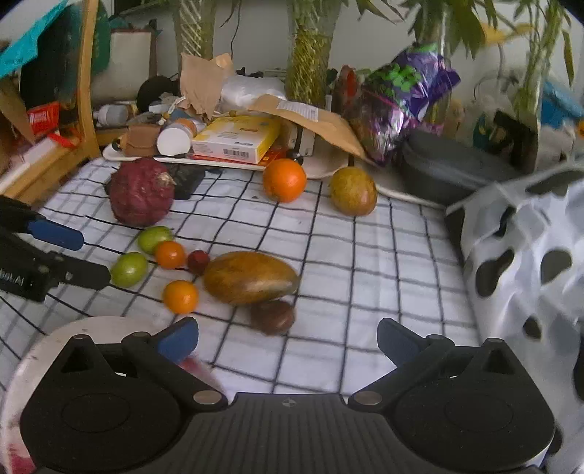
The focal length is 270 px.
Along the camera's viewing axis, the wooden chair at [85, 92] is 55.1 centimetres out.
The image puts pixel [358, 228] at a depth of 30.2 centimetres.
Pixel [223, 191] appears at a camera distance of 33.7 centimetres.
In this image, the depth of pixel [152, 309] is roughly 21.6 centimetres.
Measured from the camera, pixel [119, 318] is 17.0 centimetres away.
